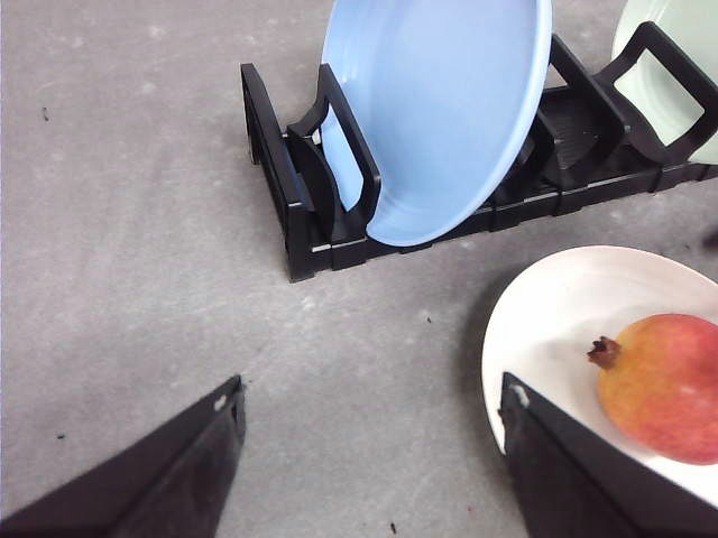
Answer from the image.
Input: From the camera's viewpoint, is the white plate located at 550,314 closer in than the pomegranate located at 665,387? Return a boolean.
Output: False
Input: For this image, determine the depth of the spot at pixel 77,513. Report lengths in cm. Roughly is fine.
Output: 7 centimeters
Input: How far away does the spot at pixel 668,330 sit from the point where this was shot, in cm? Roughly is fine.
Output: 26 centimeters
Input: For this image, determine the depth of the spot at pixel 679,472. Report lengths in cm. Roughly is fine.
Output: 30 centimeters
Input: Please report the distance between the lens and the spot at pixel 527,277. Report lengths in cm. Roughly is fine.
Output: 32 centimeters
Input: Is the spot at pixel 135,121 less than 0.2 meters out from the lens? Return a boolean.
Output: False
